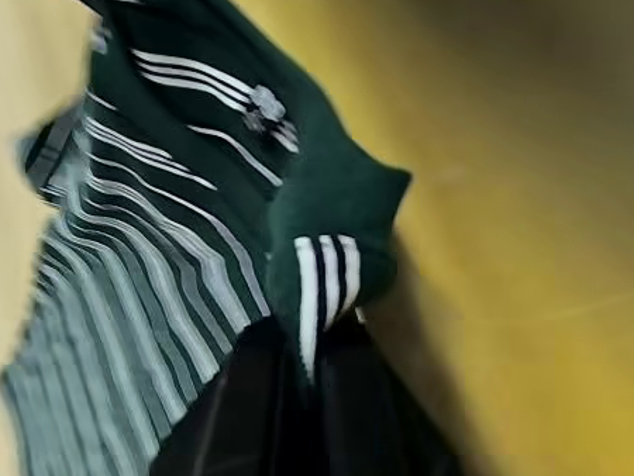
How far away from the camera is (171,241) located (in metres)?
0.190

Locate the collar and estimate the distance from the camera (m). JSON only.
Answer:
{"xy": [320, 273], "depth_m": 0.076}

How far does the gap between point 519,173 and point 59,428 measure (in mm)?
300

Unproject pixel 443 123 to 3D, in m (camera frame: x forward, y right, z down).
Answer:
(0.136, 0.038, -0.034)

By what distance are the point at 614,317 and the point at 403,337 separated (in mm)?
55

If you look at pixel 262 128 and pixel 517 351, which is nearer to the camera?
pixel 517 351

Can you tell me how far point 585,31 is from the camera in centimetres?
11.7

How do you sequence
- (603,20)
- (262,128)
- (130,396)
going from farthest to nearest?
(130,396) > (262,128) > (603,20)

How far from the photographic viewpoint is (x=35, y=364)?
293mm

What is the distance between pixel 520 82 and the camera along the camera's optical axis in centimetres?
12.4

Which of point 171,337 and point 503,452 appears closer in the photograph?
point 503,452

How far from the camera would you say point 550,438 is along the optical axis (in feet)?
0.364

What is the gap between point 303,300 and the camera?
0.074 metres

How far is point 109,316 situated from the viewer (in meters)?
0.230

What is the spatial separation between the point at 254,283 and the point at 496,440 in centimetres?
9.5

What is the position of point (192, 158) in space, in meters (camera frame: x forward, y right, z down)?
(0.177, -0.052, -0.032)

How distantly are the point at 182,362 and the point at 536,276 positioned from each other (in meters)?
0.148

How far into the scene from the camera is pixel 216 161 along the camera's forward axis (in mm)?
169
